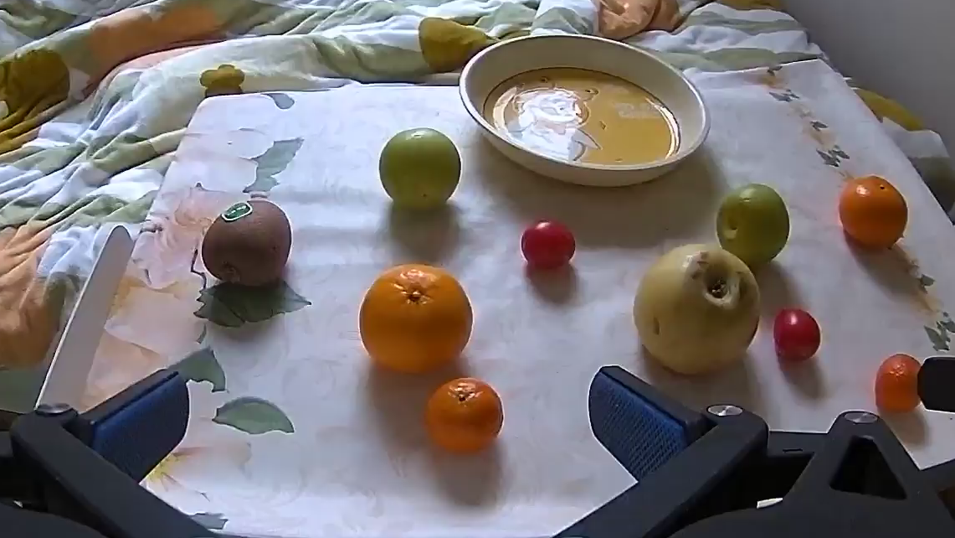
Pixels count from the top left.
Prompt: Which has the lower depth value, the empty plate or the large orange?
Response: The large orange.

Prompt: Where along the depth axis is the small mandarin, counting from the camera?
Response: 278 millimetres.

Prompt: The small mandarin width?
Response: 37 millimetres.

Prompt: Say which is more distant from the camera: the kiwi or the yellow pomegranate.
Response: The kiwi.

